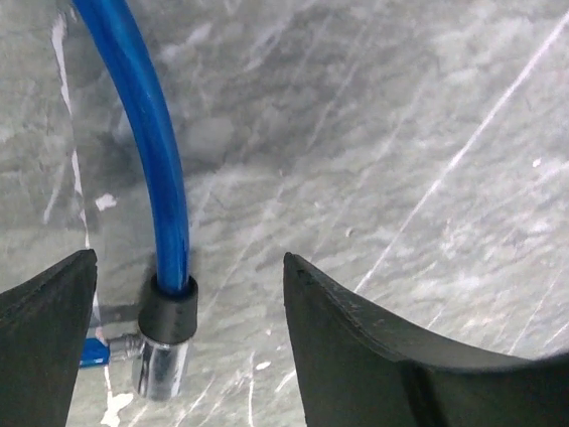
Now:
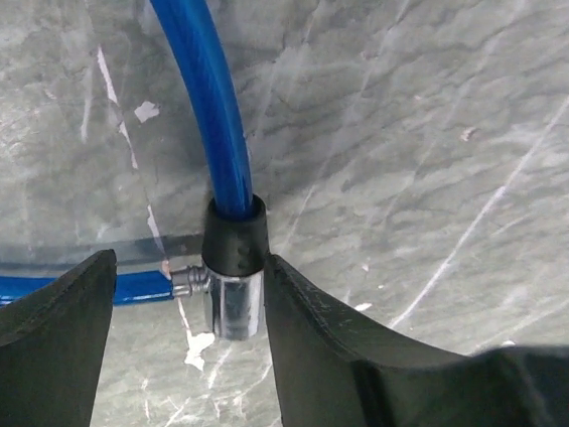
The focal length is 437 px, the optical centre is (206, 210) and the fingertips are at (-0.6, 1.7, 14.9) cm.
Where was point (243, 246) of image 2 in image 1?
[178, 320]
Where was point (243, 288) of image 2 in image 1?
[172, 354]
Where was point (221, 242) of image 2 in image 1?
[159, 312]
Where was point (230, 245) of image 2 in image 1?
[167, 315]
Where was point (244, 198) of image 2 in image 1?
[182, 272]
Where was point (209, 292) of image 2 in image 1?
[142, 357]
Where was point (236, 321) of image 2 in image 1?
[162, 383]
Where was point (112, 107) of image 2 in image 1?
[76, 197]
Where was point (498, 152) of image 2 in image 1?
[368, 245]
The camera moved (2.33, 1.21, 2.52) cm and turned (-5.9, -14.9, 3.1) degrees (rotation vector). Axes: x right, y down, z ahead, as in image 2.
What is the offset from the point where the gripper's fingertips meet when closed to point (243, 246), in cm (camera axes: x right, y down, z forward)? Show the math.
Match in image 1: (178, 320)
Lens distortion: small
Without the rotation = (178, 320) rotated by (5.9, 14.9, -3.1) degrees = (297, 273)
Parallax in x = 297 - 243 = 54 px
Pixels from centre = 297 - 206 = 91 px
Depth = (focal length · move right - pixels from centre · move ahead) / parallax = (437 · 2.33 - 91 · 2.52) / 54 = (1018.21 - 229.32) / 54 = 788.89 / 54 = 14.6 cm
Right of the camera = (x - centre x) · depth / focal length = (243 - 206) · 14.6 / 437 = 1.2 cm
Down from the camera = (y - centre y) · depth / focal length = (246 - 210) · 14.6 / 437 = 1.2 cm
From the fingertips = (right, down, depth) - fingertips = (1.2, 1.2, 14.6) - (-0.6, 1.7, 14.9) = (1.8, -0.5, -0.3) cm
If I closed now, would that point be between the fingertips? yes
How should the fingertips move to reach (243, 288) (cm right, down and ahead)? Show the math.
Match in image 1: (172, 354)
Lens distortion: small
Without the rotation = (172, 354) rotated by (5.9, 14.9, -3.1) degrees = (293, 306)
Parallax in x = 293 - 243 = 50 px
Pixels from centre = 293 - 206 = 87 px
Depth = (focal length · move right - pixels from centre · move ahead) / parallax = (437 · 2.33 - 87 · 2.52) / 50 = (1018.21 - 219.24) / 50 = 798.97 / 50 = 16.0 cm
Right of the camera = (x - centre x) · depth / focal length = (243 - 206) · 16.0 / 437 = 1.4 cm
Down from the camera = (y - centre y) · depth / focal length = (288 - 210) · 16.0 / 437 = 2.9 cm
From the fingertips = (right, down, depth) - fingertips = (1.4, 2.9, 16.0) - (-0.6, 1.7, 14.9) = (2.0, 1.2, 1.1) cm
If I closed now, would that point be between the fingertips? maybe
